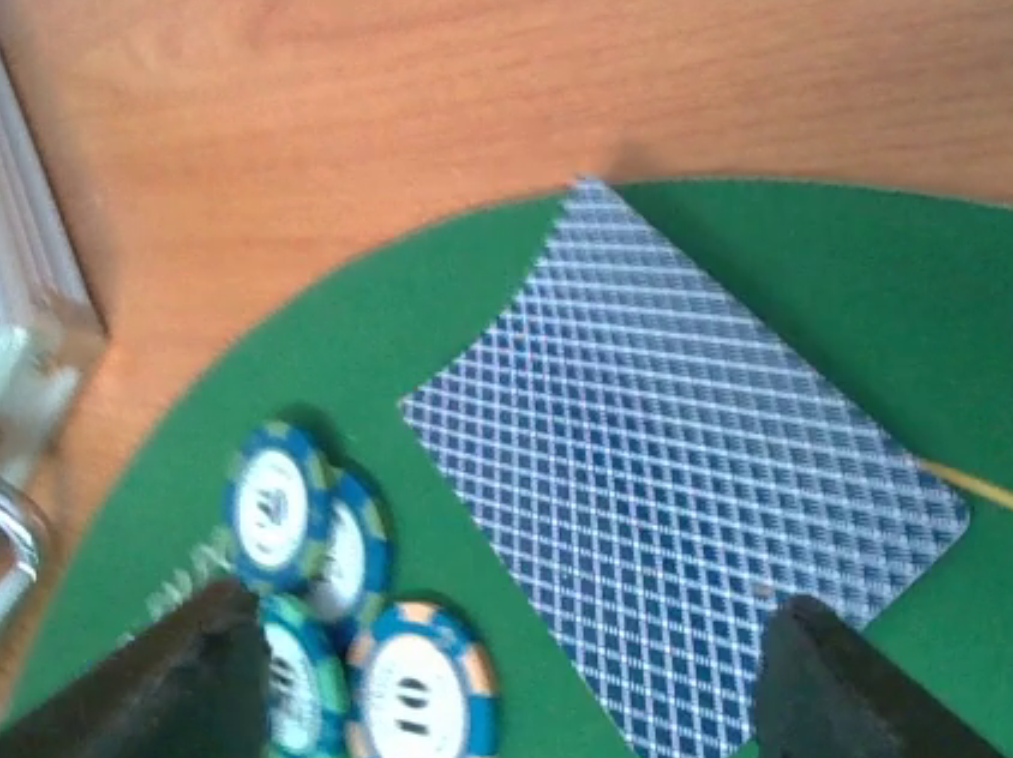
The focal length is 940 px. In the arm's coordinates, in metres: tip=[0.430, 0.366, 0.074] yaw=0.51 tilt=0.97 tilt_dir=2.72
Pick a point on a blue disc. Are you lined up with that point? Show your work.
Blue disc: at (277, 480)
Where the gripper would land if it went straight down: (522, 629)
Error right in the picture ≈ -0.120 m
Error up in the picture ≈ 0.023 m
Picture right, in the arm's axes = (cos(yaw), sin(yaw)) = (cos(0.51), sin(0.51)) = (0.873, 0.488)
Picture up, in the arm's axes = (-sin(yaw), cos(yaw)) = (-0.488, 0.873)
Move = error right × picture right + error up × picture up = -0.120 × (0.873, 0.488) + 0.023 × (-0.488, 0.873) = (-0.116, -0.038) m
New position = tip + move = (0.430, 0.366) + (-0.116, -0.038) = (0.314, 0.328) m
Length of the move = √((-0.116)² + (-0.038)²) = 0.122 m
Lined up (within 0.02 m)? 0.122 ≥ 0.02, so no
